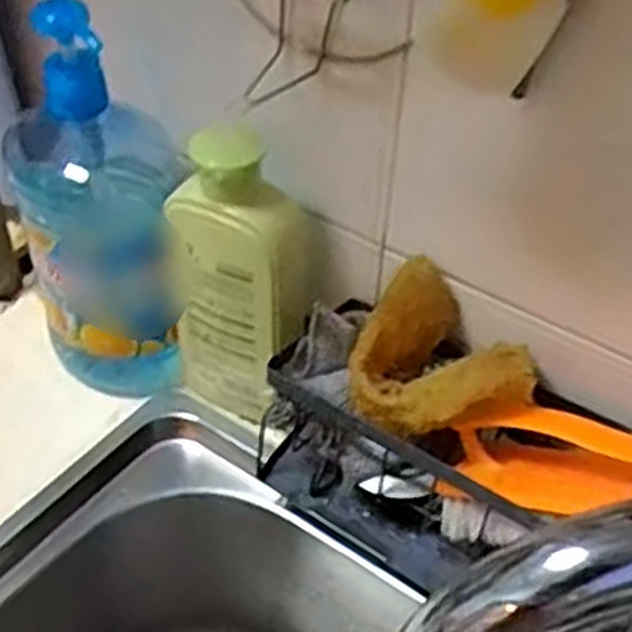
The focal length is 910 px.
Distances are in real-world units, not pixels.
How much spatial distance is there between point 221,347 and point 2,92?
0.253 m

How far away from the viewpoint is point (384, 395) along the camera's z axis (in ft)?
1.636

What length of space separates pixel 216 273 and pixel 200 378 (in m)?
0.106

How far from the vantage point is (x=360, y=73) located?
50.7cm

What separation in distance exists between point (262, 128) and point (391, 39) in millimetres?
85

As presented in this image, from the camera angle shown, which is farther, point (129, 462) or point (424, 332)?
point (129, 462)

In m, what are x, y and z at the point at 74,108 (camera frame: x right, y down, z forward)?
(-0.143, -0.123, 0.542)

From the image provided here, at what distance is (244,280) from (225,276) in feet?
0.059

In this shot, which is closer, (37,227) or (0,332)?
(37,227)

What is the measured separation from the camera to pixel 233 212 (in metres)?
0.524

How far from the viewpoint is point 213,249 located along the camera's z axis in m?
0.545

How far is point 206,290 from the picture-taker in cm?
56.7

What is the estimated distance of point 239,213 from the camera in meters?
0.526

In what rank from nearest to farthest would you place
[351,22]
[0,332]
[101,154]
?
[351,22] < [101,154] < [0,332]

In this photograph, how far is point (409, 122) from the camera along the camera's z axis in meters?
0.504

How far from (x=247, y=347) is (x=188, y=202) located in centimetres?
10.1

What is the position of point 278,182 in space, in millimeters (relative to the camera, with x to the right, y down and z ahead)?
(-22, -77, 540)

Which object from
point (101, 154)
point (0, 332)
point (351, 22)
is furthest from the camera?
point (0, 332)

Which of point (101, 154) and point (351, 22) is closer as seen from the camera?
point (351, 22)

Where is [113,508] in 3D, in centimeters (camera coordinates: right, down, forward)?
(-13.6, 12.9, 59.5)

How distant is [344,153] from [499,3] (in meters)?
0.171

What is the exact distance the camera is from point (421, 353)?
0.530 meters

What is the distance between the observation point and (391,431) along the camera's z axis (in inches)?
19.70
